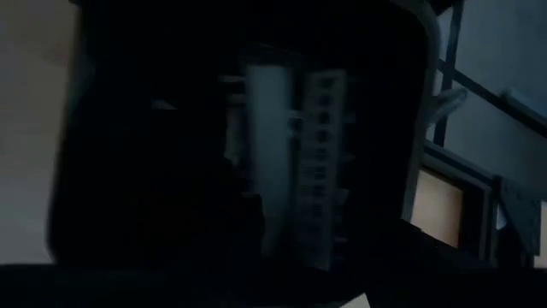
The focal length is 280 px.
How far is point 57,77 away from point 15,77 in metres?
0.019

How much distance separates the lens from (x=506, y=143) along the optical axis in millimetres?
1526

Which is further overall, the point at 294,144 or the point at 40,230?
the point at 40,230

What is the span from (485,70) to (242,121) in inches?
77.11

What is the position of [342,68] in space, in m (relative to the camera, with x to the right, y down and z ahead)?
(0.026, -0.034, 0.107)

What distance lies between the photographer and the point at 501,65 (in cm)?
163.8

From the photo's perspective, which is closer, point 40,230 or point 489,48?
point 40,230

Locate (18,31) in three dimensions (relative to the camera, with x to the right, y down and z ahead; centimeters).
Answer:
(-15.0, -7.2, 16.0)

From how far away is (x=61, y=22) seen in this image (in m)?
0.168

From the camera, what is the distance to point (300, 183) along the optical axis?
113mm

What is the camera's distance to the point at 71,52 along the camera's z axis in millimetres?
168

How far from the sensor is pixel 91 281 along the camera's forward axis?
3.5 cm

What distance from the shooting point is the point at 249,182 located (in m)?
0.116

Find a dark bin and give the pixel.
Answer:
[128,171]

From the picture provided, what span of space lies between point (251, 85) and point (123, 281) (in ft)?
0.302

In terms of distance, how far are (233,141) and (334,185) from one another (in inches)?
1.84

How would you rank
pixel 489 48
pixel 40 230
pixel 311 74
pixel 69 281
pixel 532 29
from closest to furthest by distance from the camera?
1. pixel 69 281
2. pixel 311 74
3. pixel 40 230
4. pixel 489 48
5. pixel 532 29

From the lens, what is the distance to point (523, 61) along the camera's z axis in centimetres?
173.5
